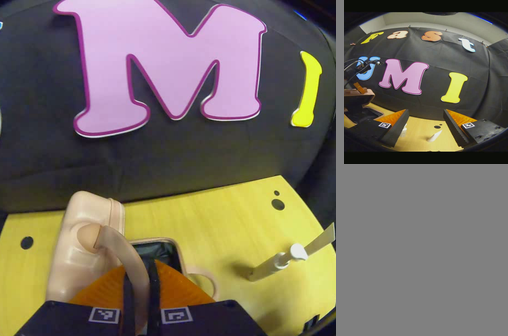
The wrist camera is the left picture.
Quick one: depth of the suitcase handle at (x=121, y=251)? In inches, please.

Depth: 4.1 inches.

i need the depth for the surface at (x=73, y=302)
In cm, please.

It's 5.7 centimeters away.

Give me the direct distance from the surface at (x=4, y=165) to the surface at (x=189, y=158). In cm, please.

I get 38.9 centimeters.

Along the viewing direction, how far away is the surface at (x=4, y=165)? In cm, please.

The surface at (x=4, y=165) sits about 22.7 centimeters away.

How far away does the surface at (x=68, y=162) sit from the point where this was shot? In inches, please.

Its depth is about 11.5 inches.

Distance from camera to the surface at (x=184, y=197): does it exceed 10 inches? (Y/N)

Y

